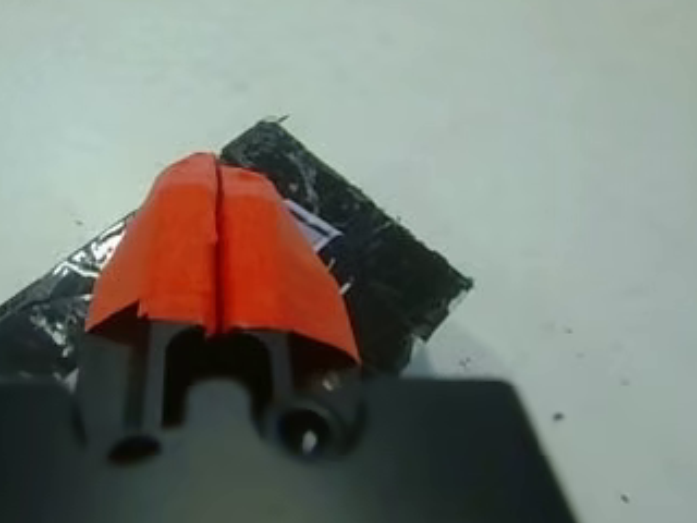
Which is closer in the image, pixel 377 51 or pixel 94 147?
pixel 94 147

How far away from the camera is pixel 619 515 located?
5.47 inches

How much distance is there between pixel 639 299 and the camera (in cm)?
17.2

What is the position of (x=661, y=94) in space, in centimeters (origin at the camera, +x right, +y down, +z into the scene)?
(9.5, -5.2, 22.4)

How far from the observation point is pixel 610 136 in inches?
8.11

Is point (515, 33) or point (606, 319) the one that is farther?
point (515, 33)

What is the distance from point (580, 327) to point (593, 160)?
0.190ft

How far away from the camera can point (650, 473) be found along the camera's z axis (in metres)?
0.146

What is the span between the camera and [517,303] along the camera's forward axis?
0.161 m

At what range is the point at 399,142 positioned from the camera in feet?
0.596

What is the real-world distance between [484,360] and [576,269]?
3.9 cm

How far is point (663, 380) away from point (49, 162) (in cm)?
14.8

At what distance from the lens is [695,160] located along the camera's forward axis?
0.209m

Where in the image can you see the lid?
(377, 262)

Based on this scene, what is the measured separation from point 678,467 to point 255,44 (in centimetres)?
14.5

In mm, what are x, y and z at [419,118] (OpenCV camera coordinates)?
(19, -40, 189)

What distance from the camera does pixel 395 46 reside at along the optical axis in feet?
0.677
